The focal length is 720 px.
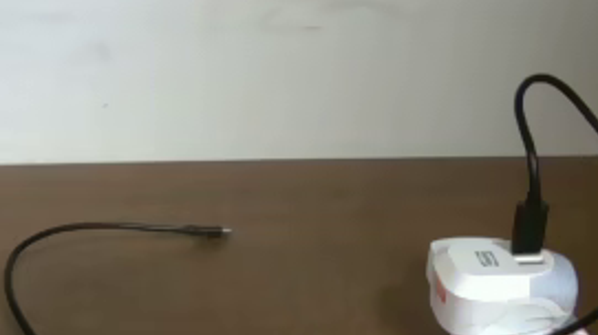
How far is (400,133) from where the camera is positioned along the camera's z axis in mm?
639

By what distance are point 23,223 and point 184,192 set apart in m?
0.126

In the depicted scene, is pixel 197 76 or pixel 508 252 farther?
pixel 197 76

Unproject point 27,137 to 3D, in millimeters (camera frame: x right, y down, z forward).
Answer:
(-233, -25, 605)

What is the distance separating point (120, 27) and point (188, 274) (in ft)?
0.748

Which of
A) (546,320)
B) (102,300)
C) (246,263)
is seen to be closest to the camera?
(546,320)

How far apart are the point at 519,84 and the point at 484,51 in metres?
0.045

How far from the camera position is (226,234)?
510 mm

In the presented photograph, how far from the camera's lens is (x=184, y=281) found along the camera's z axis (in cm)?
45.3

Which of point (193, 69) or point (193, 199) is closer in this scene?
point (193, 199)

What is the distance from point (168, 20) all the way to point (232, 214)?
0.550 ft

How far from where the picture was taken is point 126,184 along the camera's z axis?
0.581 meters

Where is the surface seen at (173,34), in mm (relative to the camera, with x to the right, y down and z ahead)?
(-102, -106, 585)

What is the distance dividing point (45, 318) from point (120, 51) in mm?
254

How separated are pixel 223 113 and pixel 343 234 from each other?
0.168 metres

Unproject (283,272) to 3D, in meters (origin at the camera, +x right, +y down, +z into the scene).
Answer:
(-0.011, 0.069, 0.465)

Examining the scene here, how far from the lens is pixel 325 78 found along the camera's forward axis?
2.009 feet

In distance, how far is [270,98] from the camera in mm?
615

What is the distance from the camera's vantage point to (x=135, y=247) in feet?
1.597

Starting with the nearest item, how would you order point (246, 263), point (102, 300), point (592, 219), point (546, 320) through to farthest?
point (546, 320) < point (102, 300) < point (246, 263) < point (592, 219)

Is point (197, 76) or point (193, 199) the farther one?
point (197, 76)

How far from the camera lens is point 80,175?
0.597 meters

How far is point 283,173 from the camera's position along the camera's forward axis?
0.611 meters
